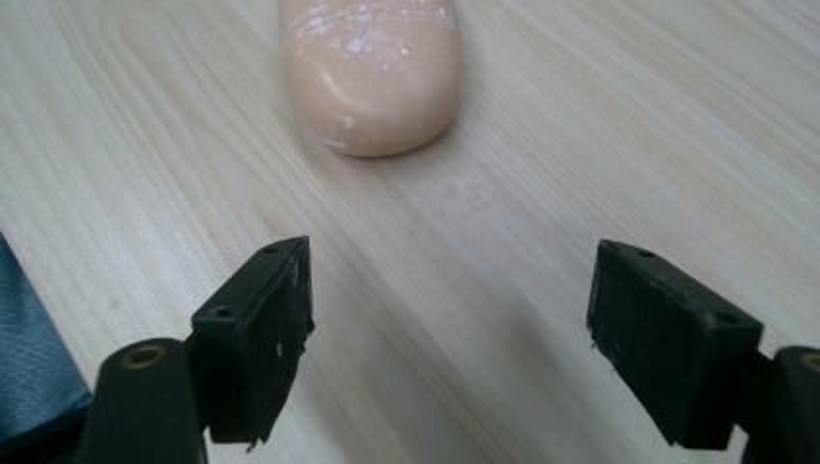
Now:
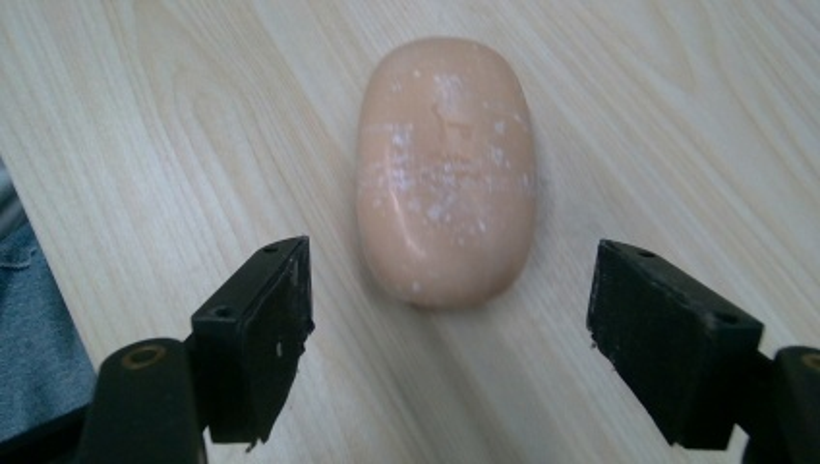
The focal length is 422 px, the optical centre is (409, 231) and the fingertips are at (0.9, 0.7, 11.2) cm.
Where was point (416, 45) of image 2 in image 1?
out of view
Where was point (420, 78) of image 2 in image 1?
out of view
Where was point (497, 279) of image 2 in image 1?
[430, 100]
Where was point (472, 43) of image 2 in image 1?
out of view
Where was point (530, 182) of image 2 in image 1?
[449, 17]
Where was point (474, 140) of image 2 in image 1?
out of view
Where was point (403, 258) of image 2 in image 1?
[329, 93]
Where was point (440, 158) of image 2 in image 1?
[355, 3]
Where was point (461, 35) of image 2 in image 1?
out of view
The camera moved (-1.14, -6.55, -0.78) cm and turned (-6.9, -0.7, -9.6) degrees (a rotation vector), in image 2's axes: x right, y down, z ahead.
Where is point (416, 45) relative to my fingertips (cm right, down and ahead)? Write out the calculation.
In image 1: out of view, so can't triangulate
Depth by eye ~ 14.2 cm
Right of the camera = (x - centre x) * depth / focal length = (416 - 409) * 14.2 / 422 = 0.2 cm
Down from the camera = (y - centre y) * depth / focal length = (45 - 231) * 14.2 / 422 = -6.3 cm
From the fingertips = (right, down, depth) - fingertips = (0.2, -6.3, 14.2) - (0.9, 0.7, 11.2) = (-0.7, -7.0, 3.0) cm
Between the fingers? no
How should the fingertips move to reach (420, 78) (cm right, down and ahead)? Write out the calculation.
In image 1: out of view, so can't triangulate
Depth by eye ~ 13.5 cm
Right of the camera = (x - centre x) * depth / focal length = (420 - 409) * 13.5 / 422 = 0.4 cm
Down from the camera = (y - centre y) * depth / focal length = (78 - 231) * 13.5 / 422 = -4.9 cm
From the fingertips = (right, down, depth) - fingertips = (0.4, -4.9, 13.5) - (0.9, 0.7, 11.2) = (-0.5, -5.6, 2.3) cm
Between the fingers? no
